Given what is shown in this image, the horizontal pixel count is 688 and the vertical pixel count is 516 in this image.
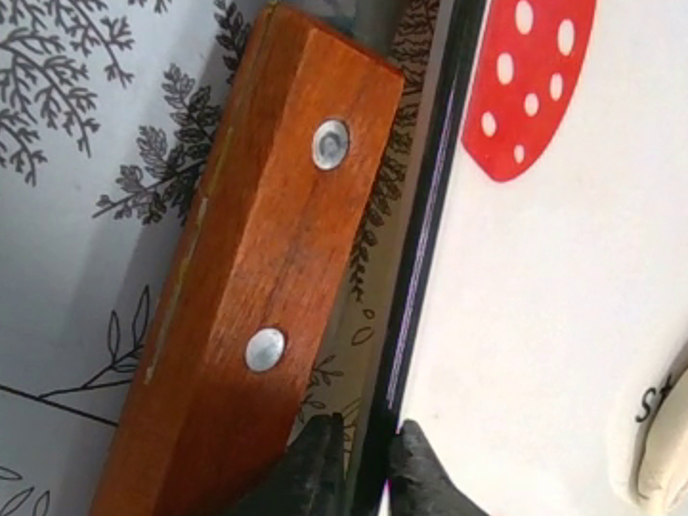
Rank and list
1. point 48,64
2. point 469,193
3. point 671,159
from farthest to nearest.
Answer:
point 671,159, point 469,193, point 48,64

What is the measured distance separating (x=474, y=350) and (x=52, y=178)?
99 millimetres

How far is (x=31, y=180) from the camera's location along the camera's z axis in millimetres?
105

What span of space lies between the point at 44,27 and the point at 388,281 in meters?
0.06

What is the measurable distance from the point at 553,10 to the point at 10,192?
0.10 metres

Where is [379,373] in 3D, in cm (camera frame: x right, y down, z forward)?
(0.6, 1.9, 13.2)

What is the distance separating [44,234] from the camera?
108mm

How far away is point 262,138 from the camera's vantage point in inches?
4.33

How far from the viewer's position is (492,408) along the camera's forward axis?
18.6 cm

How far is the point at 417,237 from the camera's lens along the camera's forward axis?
13.1cm

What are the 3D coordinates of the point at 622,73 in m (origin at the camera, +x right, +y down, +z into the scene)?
(0.060, -0.040, 0.179)

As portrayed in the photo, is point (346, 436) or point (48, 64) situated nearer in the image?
point (48, 64)

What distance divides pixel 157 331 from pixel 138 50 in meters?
0.04

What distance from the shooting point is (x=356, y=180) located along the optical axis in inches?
4.73

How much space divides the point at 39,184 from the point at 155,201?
0.65 inches

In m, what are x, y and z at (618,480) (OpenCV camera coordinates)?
(0.083, 0.067, 0.240)

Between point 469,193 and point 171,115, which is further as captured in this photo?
point 469,193

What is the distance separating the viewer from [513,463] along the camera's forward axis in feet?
0.65

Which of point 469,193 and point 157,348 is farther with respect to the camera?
point 469,193

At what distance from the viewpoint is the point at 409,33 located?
13.5cm

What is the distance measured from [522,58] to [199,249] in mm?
78

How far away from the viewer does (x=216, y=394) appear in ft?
0.37

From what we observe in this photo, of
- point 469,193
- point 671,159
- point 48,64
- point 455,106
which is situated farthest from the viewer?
point 671,159
